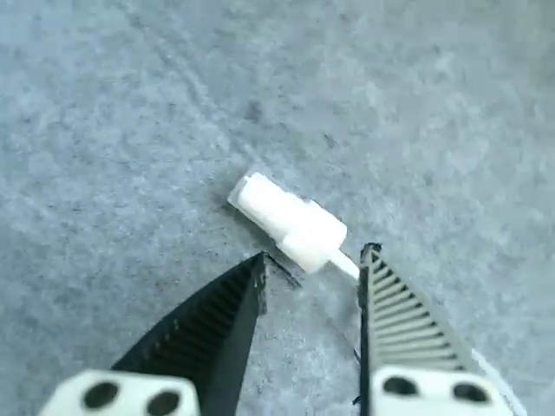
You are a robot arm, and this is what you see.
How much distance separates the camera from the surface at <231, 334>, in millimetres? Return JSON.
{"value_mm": 97}

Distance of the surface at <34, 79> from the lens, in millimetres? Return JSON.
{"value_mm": 147}

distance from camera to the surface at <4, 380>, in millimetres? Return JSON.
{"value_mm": 165}

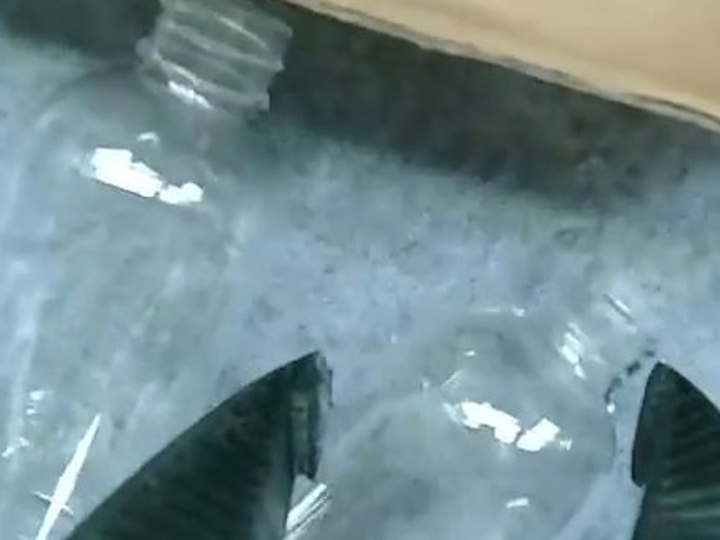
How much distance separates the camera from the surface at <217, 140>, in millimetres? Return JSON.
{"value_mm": 134}

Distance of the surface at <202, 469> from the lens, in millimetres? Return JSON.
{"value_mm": 100}

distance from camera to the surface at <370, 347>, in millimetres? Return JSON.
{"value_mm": 142}

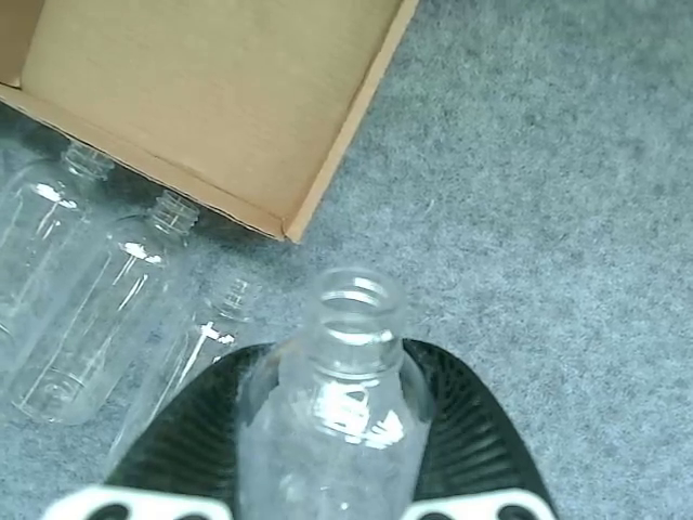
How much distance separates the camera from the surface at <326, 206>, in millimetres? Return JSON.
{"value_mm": 239}

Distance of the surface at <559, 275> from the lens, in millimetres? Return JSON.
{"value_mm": 249}

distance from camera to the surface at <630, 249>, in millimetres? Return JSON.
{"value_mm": 248}

